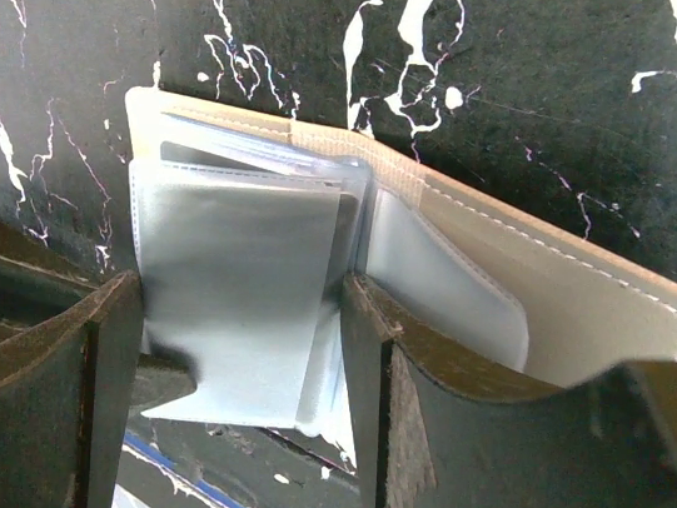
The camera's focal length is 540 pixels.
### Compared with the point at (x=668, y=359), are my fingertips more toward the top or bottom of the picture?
Top.

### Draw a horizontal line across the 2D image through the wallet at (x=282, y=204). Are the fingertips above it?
No.

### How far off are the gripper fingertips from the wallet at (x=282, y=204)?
1.1 inches.

